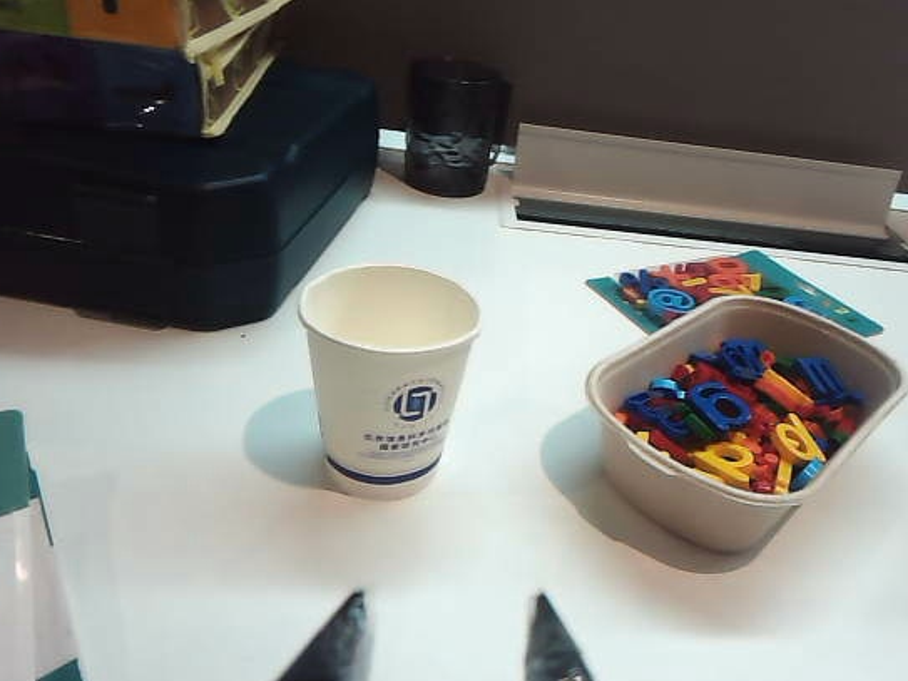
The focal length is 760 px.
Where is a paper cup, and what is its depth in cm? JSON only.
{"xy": [393, 377], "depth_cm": 29.3}
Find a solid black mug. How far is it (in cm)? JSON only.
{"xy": [454, 128], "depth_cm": 62.8}
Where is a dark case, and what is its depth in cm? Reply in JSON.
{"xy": [174, 201], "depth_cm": 38.7}
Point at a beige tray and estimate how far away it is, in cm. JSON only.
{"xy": [629, 454], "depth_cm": 33.0}
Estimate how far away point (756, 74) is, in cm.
69.8
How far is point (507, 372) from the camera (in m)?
0.438
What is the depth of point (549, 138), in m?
0.687
